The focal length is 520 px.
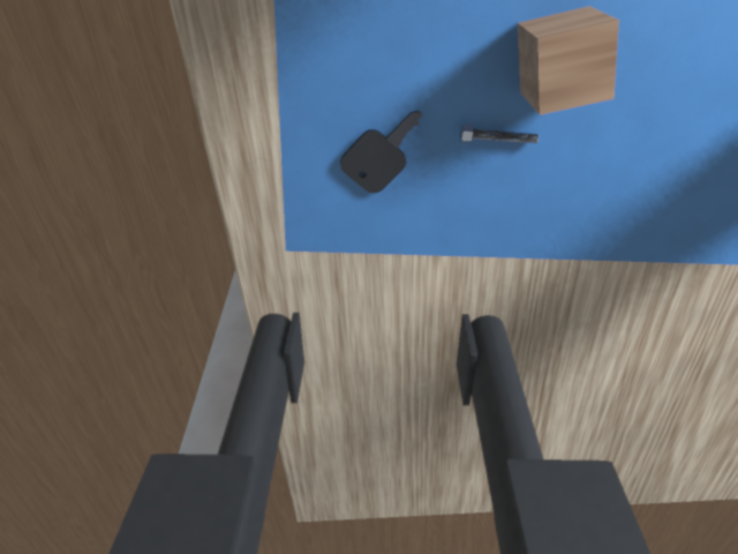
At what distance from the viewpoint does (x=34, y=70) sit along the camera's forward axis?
3.643 ft

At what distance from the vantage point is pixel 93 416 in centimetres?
176.6

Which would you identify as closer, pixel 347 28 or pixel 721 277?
pixel 347 28

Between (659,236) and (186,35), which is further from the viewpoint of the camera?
(659,236)

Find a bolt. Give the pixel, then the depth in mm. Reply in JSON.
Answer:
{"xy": [496, 135], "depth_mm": 254}

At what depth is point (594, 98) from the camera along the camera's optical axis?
0.721 feet

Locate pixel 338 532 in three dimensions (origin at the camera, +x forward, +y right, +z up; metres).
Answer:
(2.255, -0.132, -1.102)

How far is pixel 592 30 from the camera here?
20.4 cm

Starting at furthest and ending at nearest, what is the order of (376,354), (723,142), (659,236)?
(376,354) → (659,236) → (723,142)

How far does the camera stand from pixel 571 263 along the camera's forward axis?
30.8 centimetres

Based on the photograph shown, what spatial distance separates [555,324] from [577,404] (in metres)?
0.085

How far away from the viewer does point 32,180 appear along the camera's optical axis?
4.126ft

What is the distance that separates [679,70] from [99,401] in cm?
187.3

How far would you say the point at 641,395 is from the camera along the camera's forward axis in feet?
1.245

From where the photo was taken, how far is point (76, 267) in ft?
4.620

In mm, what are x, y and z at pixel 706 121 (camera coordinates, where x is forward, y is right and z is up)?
(259, 167, 77)

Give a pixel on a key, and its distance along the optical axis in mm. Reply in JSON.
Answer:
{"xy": [378, 156], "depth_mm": 261}

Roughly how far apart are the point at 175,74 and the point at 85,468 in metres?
1.538

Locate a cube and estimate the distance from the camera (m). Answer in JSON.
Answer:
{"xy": [567, 59], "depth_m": 0.210}

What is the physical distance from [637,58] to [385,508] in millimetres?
390
